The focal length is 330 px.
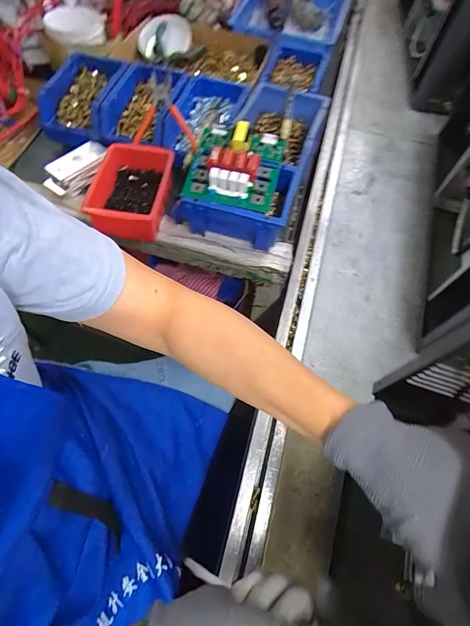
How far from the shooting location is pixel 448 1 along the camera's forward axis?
679 millimetres

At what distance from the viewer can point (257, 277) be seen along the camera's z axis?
489 mm

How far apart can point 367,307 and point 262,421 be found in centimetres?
23.1

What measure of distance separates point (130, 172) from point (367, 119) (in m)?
0.496

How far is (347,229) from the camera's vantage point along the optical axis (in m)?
0.543

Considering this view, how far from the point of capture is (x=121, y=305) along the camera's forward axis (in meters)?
0.284

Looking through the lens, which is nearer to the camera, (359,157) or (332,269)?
(332,269)

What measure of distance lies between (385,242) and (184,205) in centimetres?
32.4

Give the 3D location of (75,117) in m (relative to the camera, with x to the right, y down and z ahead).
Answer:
(-0.265, -0.326, 0.553)

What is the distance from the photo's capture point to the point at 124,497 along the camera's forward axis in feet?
1.437

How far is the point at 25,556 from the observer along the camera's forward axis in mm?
330

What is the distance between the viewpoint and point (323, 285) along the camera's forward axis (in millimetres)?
495

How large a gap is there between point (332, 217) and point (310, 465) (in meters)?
0.386

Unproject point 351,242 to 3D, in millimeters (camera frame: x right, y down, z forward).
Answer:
(186, -112, 530)

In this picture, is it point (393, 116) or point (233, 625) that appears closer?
point (233, 625)

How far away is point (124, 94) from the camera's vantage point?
1.848 ft

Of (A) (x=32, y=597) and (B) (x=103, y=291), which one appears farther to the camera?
(A) (x=32, y=597)

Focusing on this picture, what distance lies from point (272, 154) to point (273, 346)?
0.307 metres

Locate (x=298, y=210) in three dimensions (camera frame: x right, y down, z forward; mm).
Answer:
(102, -166, 539)

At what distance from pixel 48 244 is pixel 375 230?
48.4cm

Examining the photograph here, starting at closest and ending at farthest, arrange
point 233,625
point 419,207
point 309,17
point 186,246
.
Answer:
point 233,625 < point 186,246 < point 419,207 < point 309,17

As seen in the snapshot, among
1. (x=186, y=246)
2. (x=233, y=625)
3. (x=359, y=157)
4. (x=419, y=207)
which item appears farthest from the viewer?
(x=359, y=157)

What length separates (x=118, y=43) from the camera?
0.604m
